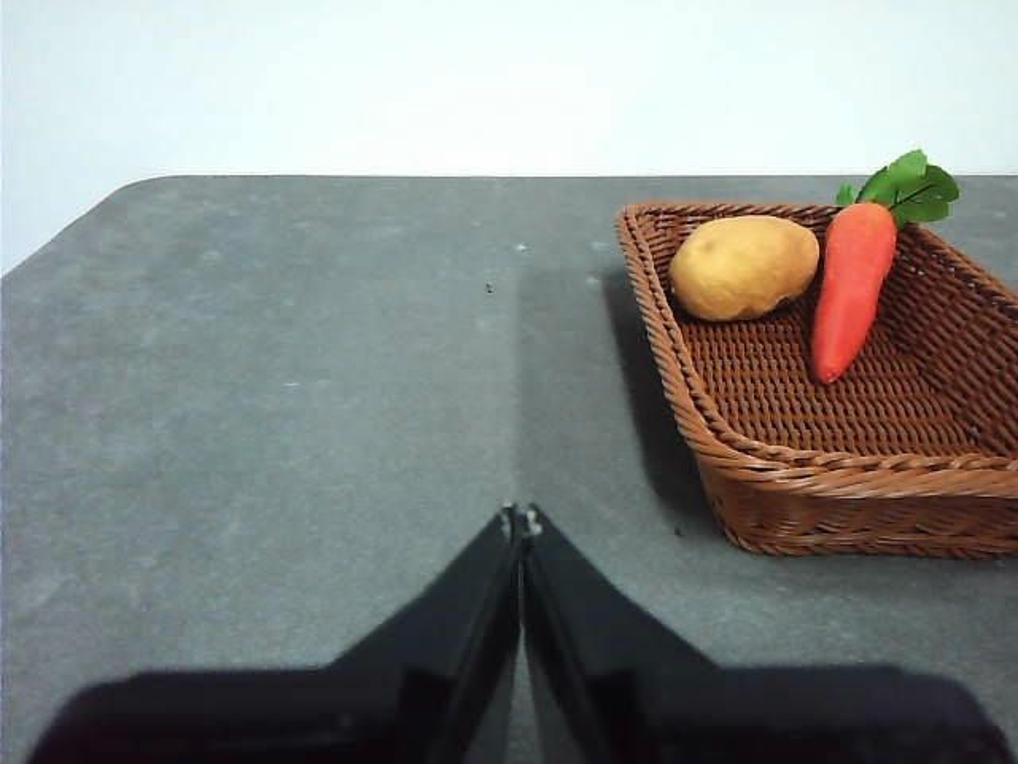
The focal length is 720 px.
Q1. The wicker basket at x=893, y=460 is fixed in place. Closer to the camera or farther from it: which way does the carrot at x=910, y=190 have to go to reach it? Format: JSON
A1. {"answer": "closer"}

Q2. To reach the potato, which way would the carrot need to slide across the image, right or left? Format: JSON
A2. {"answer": "left"}

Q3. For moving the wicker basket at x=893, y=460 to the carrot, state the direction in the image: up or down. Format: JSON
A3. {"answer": "up"}

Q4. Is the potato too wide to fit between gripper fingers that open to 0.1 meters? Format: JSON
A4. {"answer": false}

